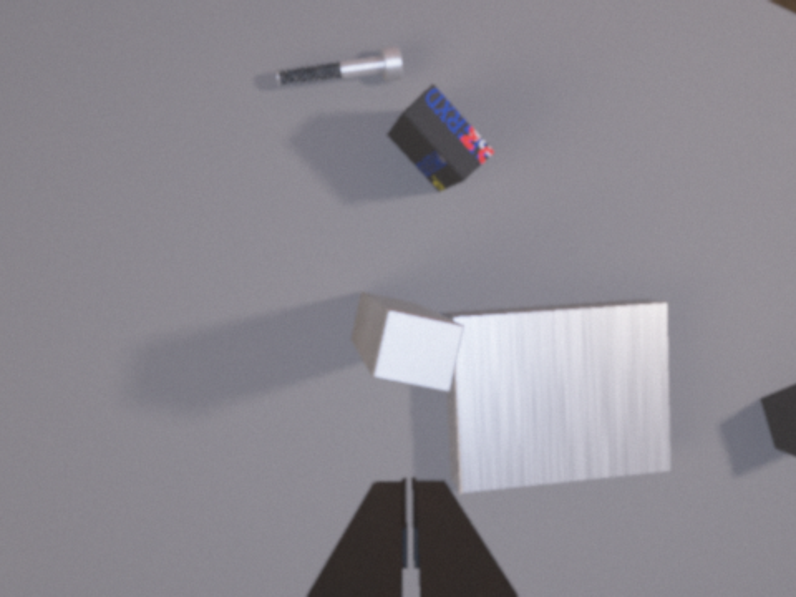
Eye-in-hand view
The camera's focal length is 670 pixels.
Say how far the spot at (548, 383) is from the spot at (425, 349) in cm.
11
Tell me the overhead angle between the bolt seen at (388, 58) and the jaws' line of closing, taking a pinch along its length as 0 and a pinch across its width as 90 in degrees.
8
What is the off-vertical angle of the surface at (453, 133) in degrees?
90
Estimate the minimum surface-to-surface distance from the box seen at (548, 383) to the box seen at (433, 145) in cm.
6
